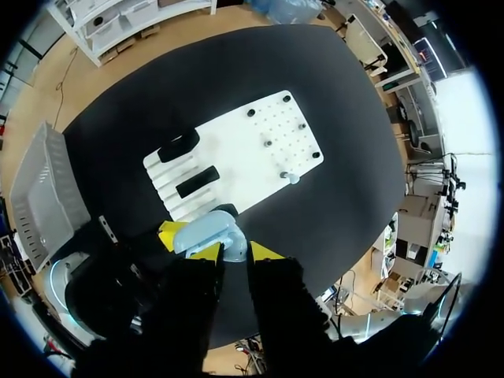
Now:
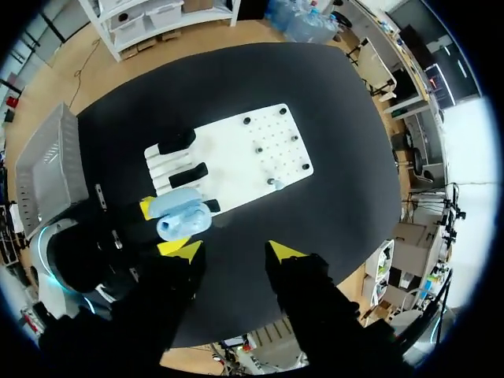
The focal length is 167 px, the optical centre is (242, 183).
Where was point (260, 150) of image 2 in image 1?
[269, 143]
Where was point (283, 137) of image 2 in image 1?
[290, 126]
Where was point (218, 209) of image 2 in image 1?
[236, 214]
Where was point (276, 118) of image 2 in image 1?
[280, 107]
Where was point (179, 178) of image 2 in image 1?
[188, 185]
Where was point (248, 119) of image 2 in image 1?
[252, 111]
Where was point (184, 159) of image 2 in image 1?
[189, 163]
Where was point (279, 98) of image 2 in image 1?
[281, 85]
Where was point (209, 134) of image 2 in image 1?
[211, 132]
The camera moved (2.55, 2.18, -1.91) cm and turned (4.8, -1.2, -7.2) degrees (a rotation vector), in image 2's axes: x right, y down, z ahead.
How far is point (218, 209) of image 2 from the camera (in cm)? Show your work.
In image 1: (236, 214)
Lens distortion: small
Corrected for the turn = (236, 214) rotated by (-4.8, 1.2, 7.2) degrees = (235, 228)
Shift in y = 228 − 209 = 19 px
Pixels from centre = 228 − 183 = 45 px
Depth = (focal length × move down − pixels from centre × move ahead) / shift = (167 × 2.18 − 45 × (-1.91)) / 19 = (364.06 − (-85.95)) / 19 = 450.01 / 19 = 23.7 cm
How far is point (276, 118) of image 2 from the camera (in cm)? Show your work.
In image 1: (280, 107)
Lens distortion: too large to triangulate
Depth by eye ≈ 30.7 cm
